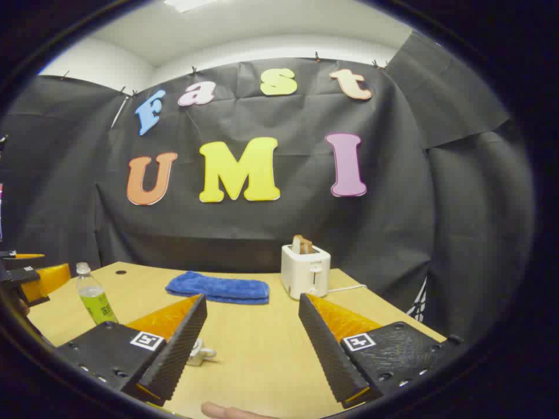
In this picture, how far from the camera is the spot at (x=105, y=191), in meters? 0.726 meters.
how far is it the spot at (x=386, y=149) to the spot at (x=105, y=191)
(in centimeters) 150.7 centimeters.
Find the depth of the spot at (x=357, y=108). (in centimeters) 73.4 centimeters.
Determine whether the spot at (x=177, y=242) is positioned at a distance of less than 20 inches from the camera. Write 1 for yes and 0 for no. 0
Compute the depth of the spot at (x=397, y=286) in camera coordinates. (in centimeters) 69.1 centimeters.
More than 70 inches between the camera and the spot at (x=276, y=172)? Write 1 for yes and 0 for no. 0
